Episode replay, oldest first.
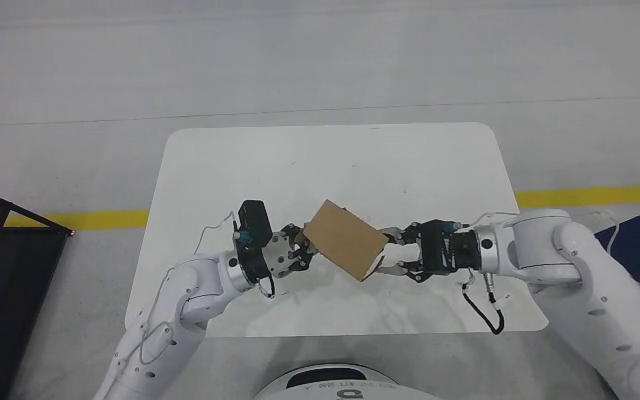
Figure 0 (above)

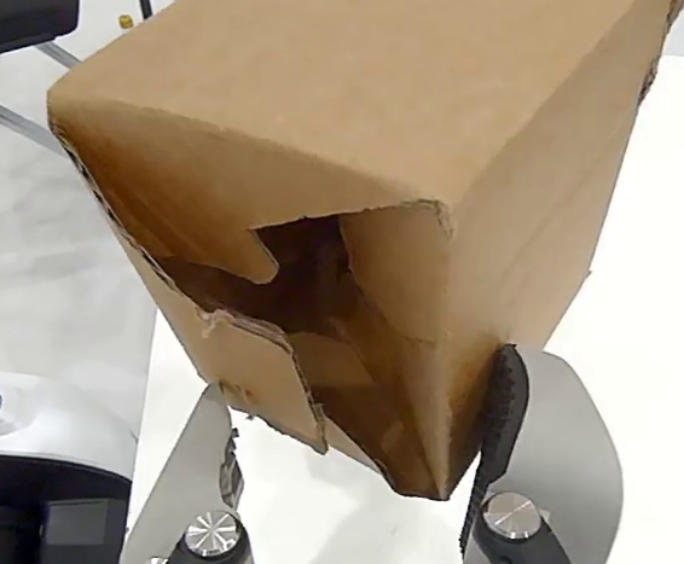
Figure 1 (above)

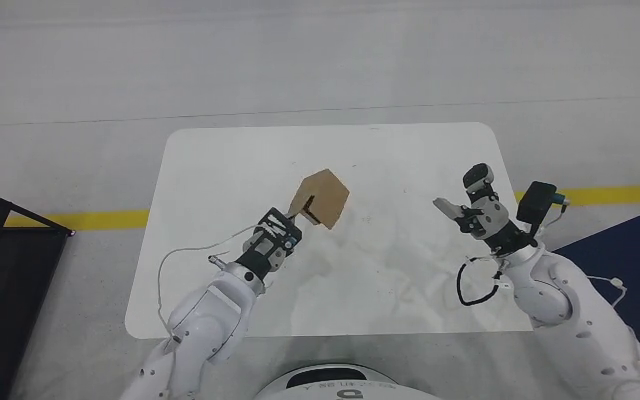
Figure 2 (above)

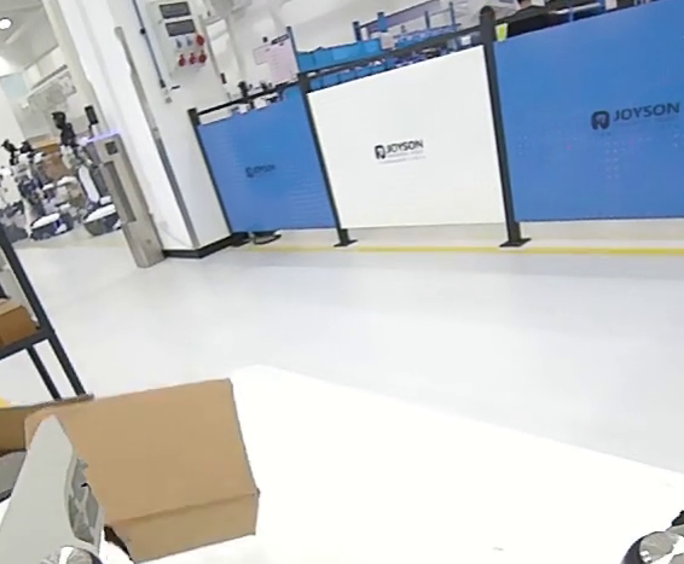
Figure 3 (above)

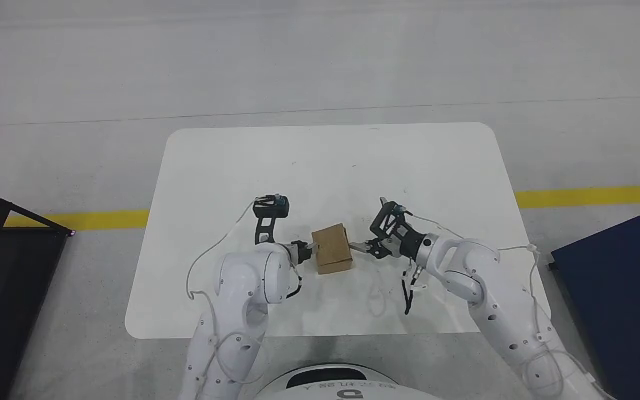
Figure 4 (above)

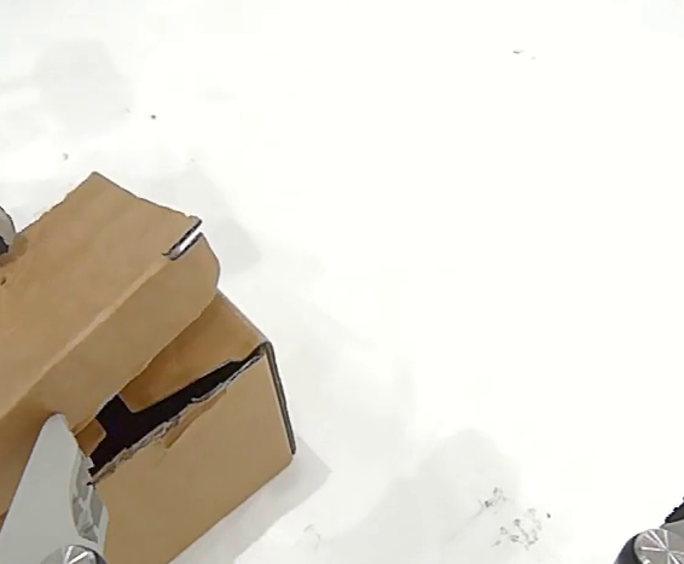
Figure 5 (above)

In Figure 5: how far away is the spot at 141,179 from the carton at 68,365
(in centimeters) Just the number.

19

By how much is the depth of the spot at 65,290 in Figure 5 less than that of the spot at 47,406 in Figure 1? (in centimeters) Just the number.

60

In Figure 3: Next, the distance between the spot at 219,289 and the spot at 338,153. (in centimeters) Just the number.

118

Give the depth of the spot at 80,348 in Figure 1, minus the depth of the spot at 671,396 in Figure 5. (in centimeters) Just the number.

95

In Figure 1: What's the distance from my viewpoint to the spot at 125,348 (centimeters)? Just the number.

118

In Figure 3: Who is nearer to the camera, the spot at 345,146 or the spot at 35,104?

spot at 345,146

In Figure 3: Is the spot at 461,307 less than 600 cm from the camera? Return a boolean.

true

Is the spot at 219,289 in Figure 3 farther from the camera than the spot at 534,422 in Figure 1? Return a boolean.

true

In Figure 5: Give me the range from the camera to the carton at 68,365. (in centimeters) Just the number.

13

